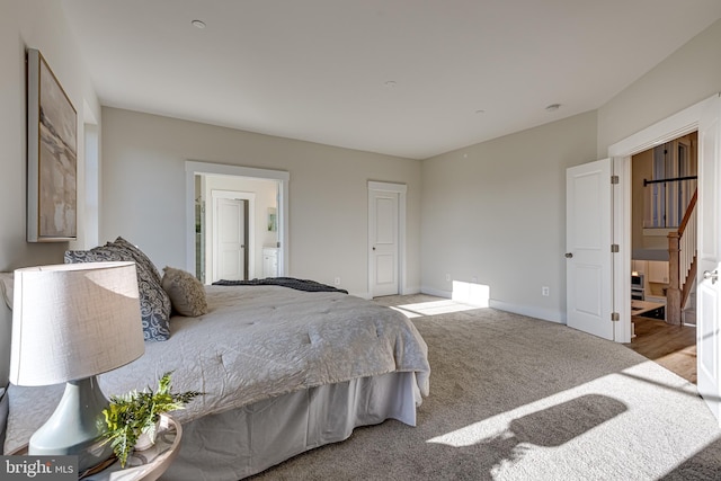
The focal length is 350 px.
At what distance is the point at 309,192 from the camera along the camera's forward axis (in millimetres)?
5293

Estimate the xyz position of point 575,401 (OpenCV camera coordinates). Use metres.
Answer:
(1.46, 1.10, 2.37)

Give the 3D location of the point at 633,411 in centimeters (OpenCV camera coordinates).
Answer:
(175, 110, 223)

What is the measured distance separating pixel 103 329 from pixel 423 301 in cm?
534

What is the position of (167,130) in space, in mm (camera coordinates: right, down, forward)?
(-2323, -1328, 4180)

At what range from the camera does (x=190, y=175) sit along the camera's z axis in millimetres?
4301

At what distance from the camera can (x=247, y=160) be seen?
474 cm

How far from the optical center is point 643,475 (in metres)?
1.66

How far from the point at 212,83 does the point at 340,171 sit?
2.63m

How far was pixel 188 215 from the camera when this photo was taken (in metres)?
4.27

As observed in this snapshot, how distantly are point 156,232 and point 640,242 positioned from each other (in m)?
8.47

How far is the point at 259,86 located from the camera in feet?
11.0

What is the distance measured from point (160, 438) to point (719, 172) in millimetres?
3256

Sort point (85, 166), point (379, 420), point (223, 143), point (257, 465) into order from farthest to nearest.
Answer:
point (223, 143) → point (85, 166) → point (379, 420) → point (257, 465)

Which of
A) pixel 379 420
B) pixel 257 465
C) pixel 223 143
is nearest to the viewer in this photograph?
pixel 257 465

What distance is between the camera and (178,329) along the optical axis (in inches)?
67.7

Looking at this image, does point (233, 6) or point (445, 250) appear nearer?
point (233, 6)

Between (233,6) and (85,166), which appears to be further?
(85,166)

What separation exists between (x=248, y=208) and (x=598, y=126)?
590cm

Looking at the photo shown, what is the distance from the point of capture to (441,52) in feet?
8.98

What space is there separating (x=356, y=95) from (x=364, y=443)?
10.1ft

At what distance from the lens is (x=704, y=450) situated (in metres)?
1.85

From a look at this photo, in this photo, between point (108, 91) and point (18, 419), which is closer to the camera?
point (18, 419)
